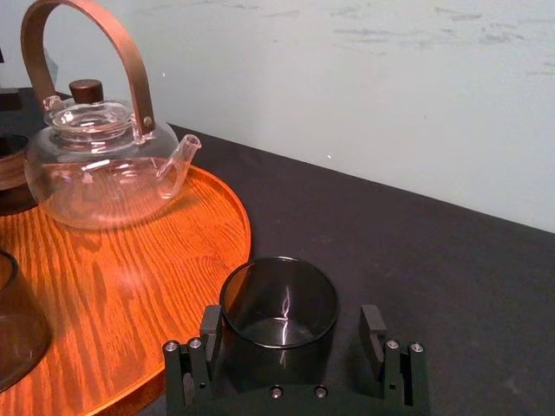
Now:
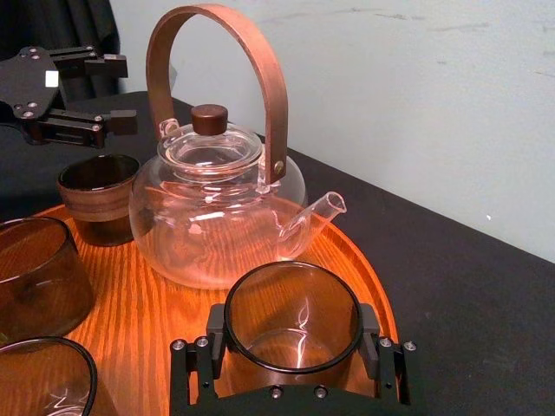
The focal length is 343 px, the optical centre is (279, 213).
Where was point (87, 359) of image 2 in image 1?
[7, 254]
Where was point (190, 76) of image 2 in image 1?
[71, 68]
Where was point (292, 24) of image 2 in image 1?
[159, 15]
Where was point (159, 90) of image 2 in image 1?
[37, 70]
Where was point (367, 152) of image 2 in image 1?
[238, 119]
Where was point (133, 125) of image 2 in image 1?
[17, 102]
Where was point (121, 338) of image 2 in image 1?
[34, 271]
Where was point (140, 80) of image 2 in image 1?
[15, 76]
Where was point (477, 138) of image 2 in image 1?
[309, 96]
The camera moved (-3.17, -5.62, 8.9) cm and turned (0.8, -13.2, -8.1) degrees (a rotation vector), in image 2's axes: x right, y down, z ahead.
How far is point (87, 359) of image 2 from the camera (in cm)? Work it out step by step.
In image 1: (7, 254)
Lens distortion: small
Corrected for the turn = (7, 254) rotated by (-0.8, 13.2, 8.1) degrees = (114, 225)
Shift in y = 225 − 359 = -134 px
Pixels from centre = 225 − 213 = 12 px
Depth = (focal length × move down − pixels from centre × move ahead) / shift = (343 × (-5.62) − 12 × 8.9) / (-134) = (-1927.66 − 106.8) / (-134) = -2034.46 / (-134) = 15.2 cm
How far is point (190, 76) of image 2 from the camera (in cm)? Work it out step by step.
In image 1: (71, 68)
Lens distortion: small
Corrected for the turn = (71, 68) rotated by (-0.8, 13.2, 8.1) degrees = (187, 67)
Shift in y = 67 − 76 = -9 px, too small to triangulate
Depth ≈ 64.3 cm
